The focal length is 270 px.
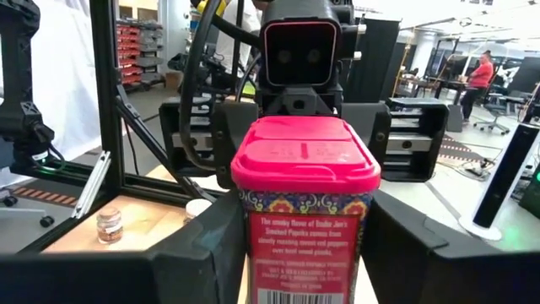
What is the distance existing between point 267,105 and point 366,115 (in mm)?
63

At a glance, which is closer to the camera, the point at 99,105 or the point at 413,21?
the point at 99,105

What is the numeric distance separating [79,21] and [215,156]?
2.70m

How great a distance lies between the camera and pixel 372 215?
8.4 cm

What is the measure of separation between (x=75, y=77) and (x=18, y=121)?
1969 mm

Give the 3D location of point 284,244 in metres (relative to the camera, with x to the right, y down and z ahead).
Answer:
(0.006, 0.032, 0.096)

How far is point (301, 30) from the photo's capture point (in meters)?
0.16

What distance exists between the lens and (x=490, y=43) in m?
4.16

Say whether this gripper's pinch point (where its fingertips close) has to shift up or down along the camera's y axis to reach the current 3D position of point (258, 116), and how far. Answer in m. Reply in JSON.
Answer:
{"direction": "up", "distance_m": 0.042}

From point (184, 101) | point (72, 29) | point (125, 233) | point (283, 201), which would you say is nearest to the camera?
point (283, 201)

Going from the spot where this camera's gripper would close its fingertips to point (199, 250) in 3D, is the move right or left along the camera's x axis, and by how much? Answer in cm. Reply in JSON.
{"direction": "left", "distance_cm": 2.5}

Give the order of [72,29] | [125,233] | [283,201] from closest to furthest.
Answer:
[283,201] < [125,233] < [72,29]

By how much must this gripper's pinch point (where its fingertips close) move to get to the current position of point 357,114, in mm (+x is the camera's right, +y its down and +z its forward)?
(44, -42, 60)

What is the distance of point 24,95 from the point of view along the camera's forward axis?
662mm

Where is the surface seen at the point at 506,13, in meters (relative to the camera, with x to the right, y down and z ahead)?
(3.475, -2.018, 3.972)

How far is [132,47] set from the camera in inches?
154.12

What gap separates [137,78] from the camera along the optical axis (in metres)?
4.07

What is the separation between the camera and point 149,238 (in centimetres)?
54.4

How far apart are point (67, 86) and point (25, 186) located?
32.66 inches

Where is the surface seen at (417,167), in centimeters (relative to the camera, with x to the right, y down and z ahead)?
(10.8, 1.1, 19.8)

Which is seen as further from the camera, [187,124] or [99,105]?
[99,105]

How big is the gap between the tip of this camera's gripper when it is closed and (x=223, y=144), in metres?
0.08

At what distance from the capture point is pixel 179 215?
0.63m

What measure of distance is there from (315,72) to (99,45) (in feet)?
1.78

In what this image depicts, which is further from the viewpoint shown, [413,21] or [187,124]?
[413,21]

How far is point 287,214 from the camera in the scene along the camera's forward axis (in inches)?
3.65

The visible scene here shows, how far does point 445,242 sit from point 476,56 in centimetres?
533.7
